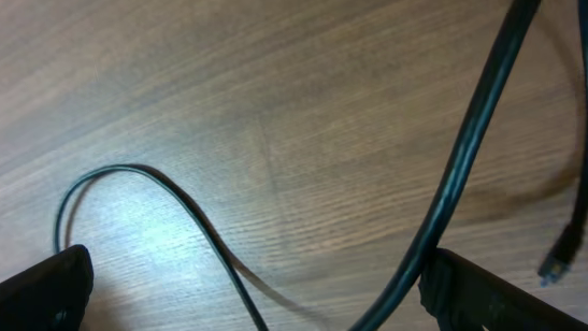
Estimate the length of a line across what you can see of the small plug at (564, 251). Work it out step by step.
Physical size ≈ 3.4 cm
Opposite edges: (543, 286), (579, 229)
Size in the image = √((579 − 543)² + (286 − 229)²) = 67 px
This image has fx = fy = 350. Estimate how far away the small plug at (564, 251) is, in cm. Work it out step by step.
Depth = focal length × physical size ÷ size in the image = 350 × 3.4 ÷ 67 = 17.8 cm
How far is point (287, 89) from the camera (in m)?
0.248
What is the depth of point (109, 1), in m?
0.335
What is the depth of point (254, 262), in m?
0.239
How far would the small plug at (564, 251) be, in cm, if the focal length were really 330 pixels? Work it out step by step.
Depth = focal length × physical size ÷ size in the image = 330 × 3.4 ÷ 67 = 16.7 cm
